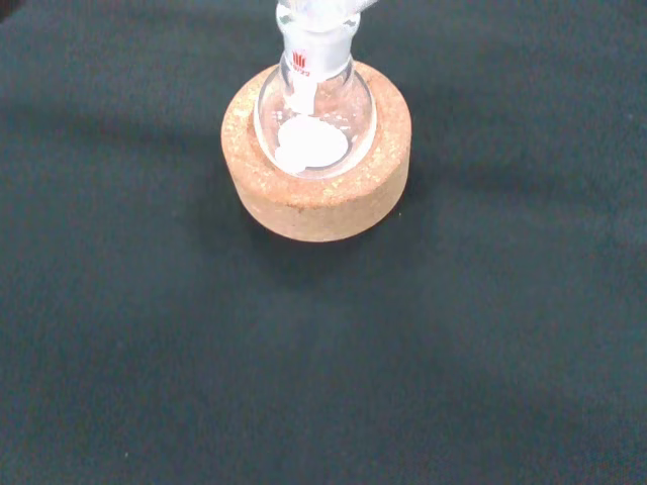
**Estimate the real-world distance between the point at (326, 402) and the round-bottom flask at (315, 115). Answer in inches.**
Somewhere around 4.3 in.

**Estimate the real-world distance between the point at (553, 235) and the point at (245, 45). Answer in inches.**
Somewhere around 7.0 in.

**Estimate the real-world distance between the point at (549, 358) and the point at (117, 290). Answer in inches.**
Somewhere around 6.8 in.

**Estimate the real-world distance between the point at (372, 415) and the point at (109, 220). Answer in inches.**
Somewhere around 5.6 in.

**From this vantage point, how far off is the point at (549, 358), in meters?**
The point at (549, 358) sits about 0.236 m away.

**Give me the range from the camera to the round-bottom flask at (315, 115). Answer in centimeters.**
About 23.8 cm from the camera.

